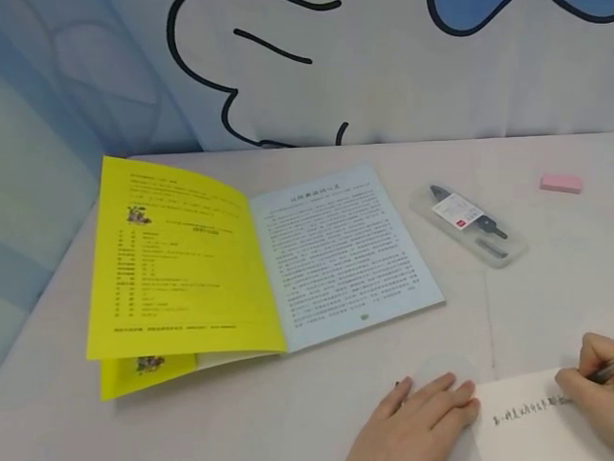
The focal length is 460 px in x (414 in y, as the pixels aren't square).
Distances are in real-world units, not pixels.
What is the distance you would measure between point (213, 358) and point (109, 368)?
3.50 inches

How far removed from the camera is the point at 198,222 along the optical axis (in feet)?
1.61

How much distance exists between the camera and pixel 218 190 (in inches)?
21.17

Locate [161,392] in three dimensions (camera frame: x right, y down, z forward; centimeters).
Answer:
(-13.2, 16.6, 45.3)

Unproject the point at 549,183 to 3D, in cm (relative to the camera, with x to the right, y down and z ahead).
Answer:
(27.6, -6.1, 49.1)

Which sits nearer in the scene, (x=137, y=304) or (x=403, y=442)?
(x=403, y=442)

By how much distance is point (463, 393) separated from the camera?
359 mm

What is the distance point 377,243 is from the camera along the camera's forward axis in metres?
0.50

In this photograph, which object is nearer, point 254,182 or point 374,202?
point 374,202

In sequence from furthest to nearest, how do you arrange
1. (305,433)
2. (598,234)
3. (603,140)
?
1. (603,140)
2. (598,234)
3. (305,433)

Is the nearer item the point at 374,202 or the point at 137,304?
the point at 137,304

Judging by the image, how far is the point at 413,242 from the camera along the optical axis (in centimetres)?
48.6

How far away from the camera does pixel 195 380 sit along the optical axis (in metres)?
0.46

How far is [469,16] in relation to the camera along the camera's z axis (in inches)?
17.67

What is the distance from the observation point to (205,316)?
1.375 ft

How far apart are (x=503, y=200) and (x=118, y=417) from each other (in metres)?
0.45

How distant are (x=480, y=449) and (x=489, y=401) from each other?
0.04 metres

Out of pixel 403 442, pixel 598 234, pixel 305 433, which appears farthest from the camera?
pixel 598 234

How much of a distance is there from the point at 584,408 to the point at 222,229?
0.38m

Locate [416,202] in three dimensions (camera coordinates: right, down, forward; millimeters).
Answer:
(125, -36, 519)

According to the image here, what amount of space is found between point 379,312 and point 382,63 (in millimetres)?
303

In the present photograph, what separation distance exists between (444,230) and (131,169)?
32.0 centimetres

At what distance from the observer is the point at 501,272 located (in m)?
0.44
